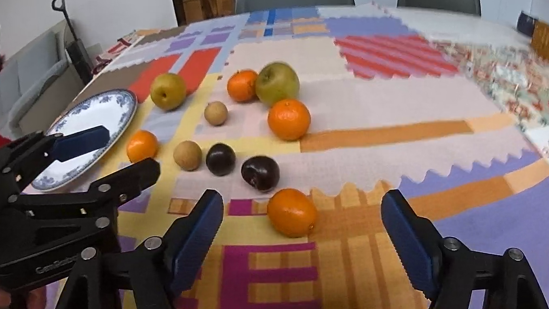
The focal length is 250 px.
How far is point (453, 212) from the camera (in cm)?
16.4
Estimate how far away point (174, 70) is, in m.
0.392
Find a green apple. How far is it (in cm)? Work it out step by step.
Pixel: (277, 83)
Endpoints: (255, 90), (297, 75)
Size in pixels = √((297 - 255)² + (90 - 75)²) = 45 px
Physical size ≈ 4.7 cm
Distance from the camera = focal length × physical size / size in pixels = 250 × 4.7 / 45 = 26.1 cm
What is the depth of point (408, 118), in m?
0.258
